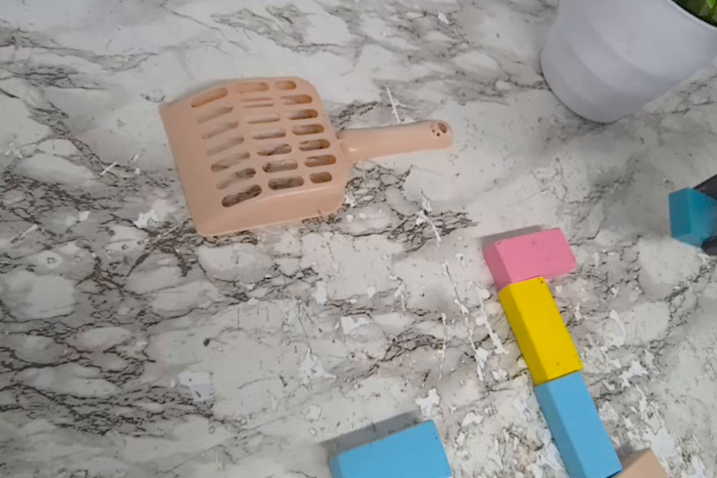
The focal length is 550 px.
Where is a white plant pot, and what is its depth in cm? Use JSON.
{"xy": [618, 36], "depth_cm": 40.5}
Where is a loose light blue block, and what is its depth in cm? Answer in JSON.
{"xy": [390, 466], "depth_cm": 27.8}
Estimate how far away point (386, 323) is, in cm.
32.6
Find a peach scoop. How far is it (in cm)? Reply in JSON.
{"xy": [260, 155], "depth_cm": 31.5}
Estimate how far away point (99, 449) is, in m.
0.250
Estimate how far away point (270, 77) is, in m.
0.373
